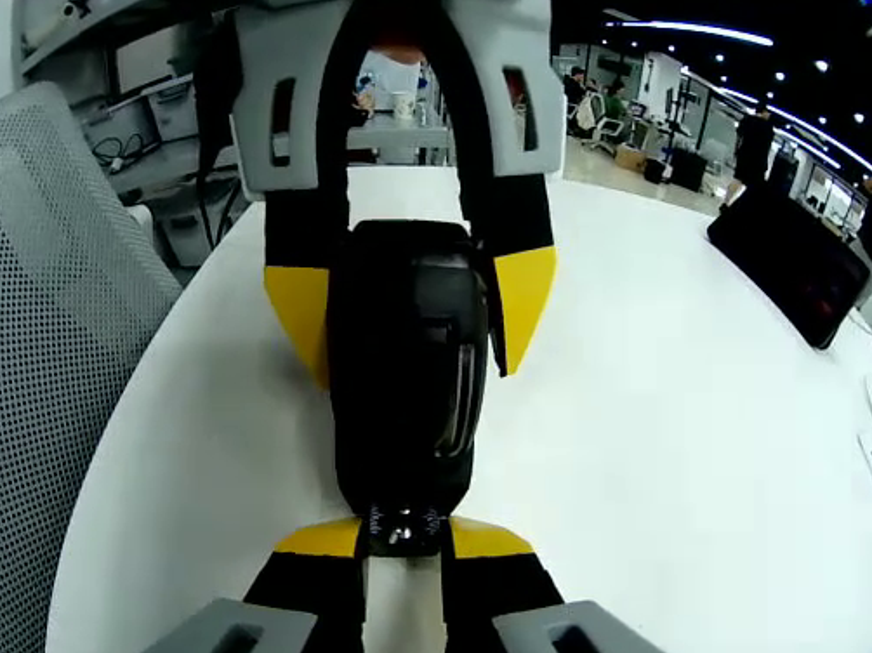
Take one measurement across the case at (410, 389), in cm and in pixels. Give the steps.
Actual span: about 4.5 cm
Edges: (330, 389), (483, 389)
Span in the image = 483 - 330 = 153 px
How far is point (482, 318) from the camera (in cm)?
9.8
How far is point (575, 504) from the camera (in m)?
0.128
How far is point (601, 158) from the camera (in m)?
3.395
